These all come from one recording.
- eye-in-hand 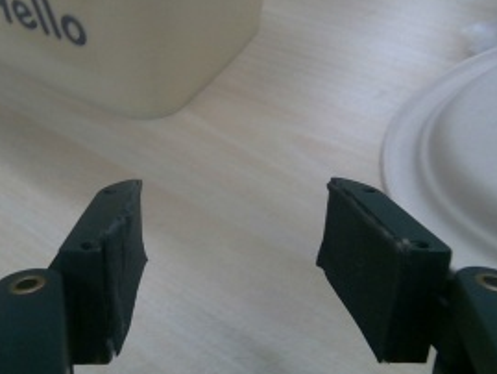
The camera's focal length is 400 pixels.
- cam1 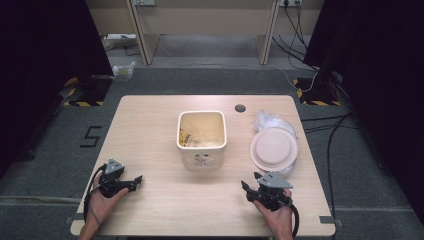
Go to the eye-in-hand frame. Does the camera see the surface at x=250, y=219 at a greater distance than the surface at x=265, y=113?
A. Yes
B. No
B
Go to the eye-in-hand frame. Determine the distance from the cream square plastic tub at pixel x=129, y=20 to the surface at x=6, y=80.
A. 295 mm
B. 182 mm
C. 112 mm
C
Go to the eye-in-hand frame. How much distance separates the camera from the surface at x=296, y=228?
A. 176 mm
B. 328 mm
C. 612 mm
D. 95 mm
A
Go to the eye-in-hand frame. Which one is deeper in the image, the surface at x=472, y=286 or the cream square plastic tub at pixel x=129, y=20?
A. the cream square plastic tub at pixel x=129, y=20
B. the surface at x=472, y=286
A
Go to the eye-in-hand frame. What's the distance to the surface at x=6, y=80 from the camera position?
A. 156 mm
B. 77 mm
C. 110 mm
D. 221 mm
D
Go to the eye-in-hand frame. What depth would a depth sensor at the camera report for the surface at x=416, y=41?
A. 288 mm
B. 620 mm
A
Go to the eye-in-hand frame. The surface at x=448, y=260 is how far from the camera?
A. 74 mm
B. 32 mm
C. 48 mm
A
